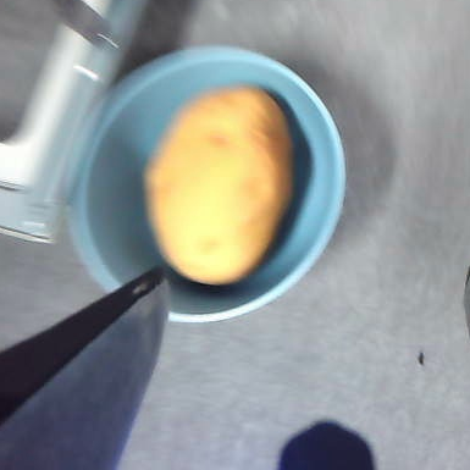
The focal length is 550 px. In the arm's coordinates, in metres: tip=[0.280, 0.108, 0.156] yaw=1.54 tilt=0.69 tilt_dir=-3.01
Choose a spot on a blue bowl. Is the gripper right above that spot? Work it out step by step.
Blue bowl: pixel (110, 228)
Where the gripper would land: (353, 316)
Error right in the picture ≈ -0.111 m
Error up in the picture ≈ 0.037 m
Picture right, in the arm's axes = (cos(yaw), sin(yaw)) = (cos(1.54), sin(1.54)) = (0.031, 1.000)
Picture up, in the arm's axes = (-sin(yaw), cos(yaw)) = (-1.000, 0.031)
Move = error right * picture right + error up * picture up = -0.111 * (0.031, 1.000) + 0.037 * (-1.000, 0.031) = (-0.040, -0.110) m
Goal = tip + move = (0.280, 0.108) + (-0.040, -0.110) = (0.240, -0.002) m
Distance to move = sqrt((-0.040)^2 + (-0.110)^2) = 0.117 m
Lined up (within 0.02 m)? 0.117 >= 0.02, so no
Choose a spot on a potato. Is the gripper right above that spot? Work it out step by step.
Potato: pixel (219, 170)
Where the gripper would land: (353, 316)
Error right in the picture ≈ -0.055 m
Error up in the picture ≈ 0.058 m
Picture right, in the arm's axes = (cos(yaw), sin(yaw)) = (cos(1.54), sin(1.54)) = (0.031, 1.000)
Picture up, in the arm's axes = (-sin(yaw), cos(yaw)) = (-1.000, 0.031)
Move = error right * picture right + error up * picture up = -0.055 * (0.031, 1.000) + 0.058 * (-1.000, 0.031) = (-0.060, -0.053) m
Goal = tip + move = (0.280, 0.108) + (-0.060, -0.053) = (0.220, 0.055) m
Distance to move = sqrt((-0.060)^2 + (-0.053)^2) = 0.080 m
Lined up (within 0.02 m)? 0.080 >= 0.02, so no
